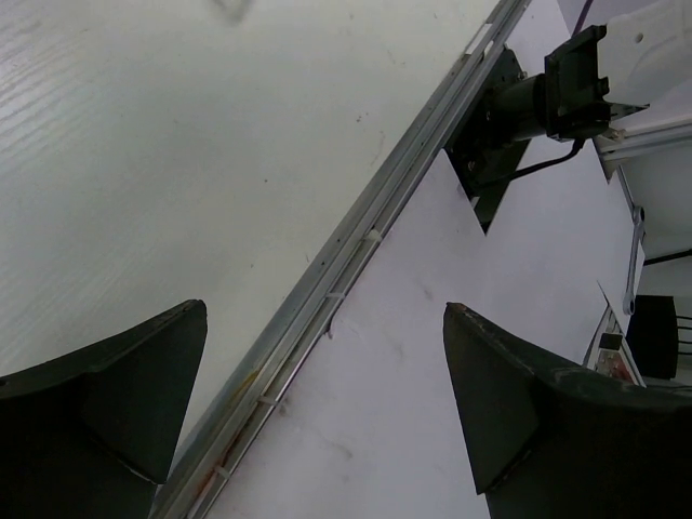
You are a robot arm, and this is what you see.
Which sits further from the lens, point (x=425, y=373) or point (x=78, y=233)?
point (x=425, y=373)
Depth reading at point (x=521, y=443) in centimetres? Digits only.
8.4
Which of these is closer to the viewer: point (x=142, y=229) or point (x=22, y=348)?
point (x=22, y=348)
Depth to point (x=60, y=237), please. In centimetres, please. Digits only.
21.6
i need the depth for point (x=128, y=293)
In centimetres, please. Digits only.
23.7
